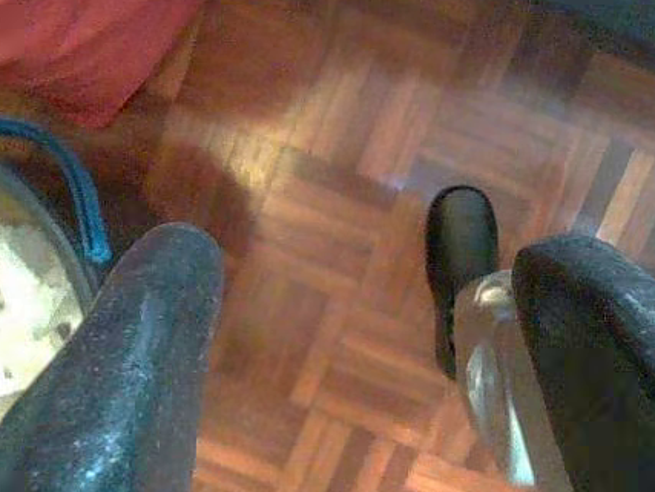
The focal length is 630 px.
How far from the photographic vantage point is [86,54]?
0.475m

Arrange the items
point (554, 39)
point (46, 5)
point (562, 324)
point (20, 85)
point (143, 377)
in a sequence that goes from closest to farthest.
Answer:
point (143, 377) < point (562, 324) < point (46, 5) < point (20, 85) < point (554, 39)

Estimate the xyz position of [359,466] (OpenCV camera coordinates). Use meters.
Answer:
(0.033, 0.234, 0.671)

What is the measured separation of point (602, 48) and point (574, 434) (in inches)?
23.85

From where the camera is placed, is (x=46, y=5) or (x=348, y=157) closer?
(x=46, y=5)

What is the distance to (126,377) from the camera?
63 millimetres

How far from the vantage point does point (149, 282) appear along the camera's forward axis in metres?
0.078

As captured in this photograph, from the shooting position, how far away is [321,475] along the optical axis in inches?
26.57

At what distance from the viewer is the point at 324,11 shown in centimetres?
60.6

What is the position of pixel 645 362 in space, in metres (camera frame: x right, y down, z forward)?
(0.034, 0.012, 0.067)

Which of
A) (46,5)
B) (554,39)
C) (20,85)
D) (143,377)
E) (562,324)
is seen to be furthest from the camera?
(554,39)

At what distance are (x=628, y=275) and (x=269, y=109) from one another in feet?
1.870

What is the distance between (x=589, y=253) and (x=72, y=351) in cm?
6.8

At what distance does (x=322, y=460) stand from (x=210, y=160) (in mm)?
338

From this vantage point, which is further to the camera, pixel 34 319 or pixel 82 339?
pixel 34 319

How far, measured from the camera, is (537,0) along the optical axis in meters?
0.596

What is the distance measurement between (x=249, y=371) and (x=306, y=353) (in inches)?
2.53

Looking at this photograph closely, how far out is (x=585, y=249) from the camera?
9.0 centimetres

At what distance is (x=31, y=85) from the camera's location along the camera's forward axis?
1.530 ft

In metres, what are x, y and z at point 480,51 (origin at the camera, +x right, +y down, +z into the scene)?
(0.150, -0.192, 0.605)

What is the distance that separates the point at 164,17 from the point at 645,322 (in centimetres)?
54.3

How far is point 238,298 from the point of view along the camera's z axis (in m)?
0.653

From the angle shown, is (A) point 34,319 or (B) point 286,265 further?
(B) point 286,265
